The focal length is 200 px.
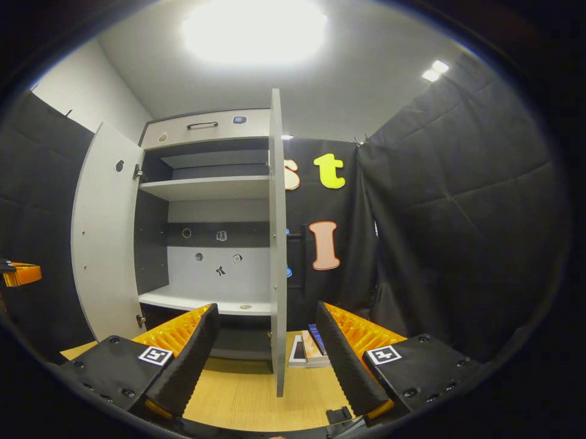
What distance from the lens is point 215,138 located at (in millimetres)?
558

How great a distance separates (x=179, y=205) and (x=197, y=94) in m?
1.397

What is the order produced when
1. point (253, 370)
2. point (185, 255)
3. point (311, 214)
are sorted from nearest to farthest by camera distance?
point (253, 370)
point (185, 255)
point (311, 214)

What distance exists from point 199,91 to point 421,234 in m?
2.037

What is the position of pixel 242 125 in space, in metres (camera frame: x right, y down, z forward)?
(-0.161, -0.362, 0.578)

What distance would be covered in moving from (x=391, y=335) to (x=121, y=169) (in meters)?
0.709

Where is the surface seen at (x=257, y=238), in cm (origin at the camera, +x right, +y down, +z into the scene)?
(-14.6, 9.0, 79.8)

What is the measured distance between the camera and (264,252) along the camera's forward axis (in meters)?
0.793

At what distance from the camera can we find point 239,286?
76.3 centimetres

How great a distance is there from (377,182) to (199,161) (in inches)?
36.95

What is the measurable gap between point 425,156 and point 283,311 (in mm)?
908

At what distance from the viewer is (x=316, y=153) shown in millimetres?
1266

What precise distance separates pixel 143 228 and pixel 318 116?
5.851 feet

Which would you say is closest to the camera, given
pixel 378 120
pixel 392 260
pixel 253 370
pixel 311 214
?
pixel 253 370

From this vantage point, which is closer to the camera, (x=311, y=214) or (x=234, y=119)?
(x=234, y=119)

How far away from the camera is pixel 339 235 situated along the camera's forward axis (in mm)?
1154

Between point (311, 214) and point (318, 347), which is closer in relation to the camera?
point (318, 347)

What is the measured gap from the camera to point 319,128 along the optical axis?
5.395ft

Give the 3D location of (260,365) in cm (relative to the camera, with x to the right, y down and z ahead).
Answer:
(-9.7, 61.9, 53.7)

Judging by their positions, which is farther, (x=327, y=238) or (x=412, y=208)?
(x=327, y=238)

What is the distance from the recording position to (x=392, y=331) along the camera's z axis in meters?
0.820

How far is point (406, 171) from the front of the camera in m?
0.834

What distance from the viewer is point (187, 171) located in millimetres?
781
